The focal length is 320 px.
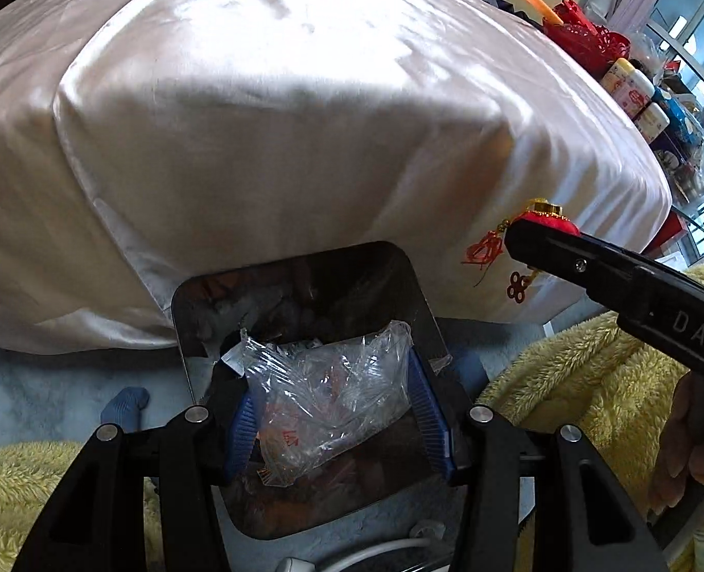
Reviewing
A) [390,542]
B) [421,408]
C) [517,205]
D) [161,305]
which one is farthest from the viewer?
[390,542]

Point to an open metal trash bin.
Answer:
(185, 334)

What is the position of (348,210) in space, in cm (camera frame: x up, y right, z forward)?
(4.4, -0.2, 18.2)

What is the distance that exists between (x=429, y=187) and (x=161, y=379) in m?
0.408

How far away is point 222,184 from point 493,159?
0.465ft

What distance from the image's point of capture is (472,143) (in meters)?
0.141

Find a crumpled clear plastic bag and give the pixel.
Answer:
(324, 391)

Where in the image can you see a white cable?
[348,558]

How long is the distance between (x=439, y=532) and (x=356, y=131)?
51.0cm

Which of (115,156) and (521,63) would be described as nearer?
(115,156)

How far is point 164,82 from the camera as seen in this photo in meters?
0.084

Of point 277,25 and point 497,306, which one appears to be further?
point 497,306

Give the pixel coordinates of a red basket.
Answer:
(586, 40)

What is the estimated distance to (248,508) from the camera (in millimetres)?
161

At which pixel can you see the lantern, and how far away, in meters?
(547, 218), 0.119 meters

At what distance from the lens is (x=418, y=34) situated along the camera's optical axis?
6.02 inches

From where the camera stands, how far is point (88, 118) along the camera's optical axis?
0.078 m

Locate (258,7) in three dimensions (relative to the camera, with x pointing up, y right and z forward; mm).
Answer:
(153, -51, 119)

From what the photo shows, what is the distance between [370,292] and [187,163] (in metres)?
0.215

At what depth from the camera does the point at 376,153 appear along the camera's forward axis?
13.9 cm

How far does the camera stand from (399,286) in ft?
0.881

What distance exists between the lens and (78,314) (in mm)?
195
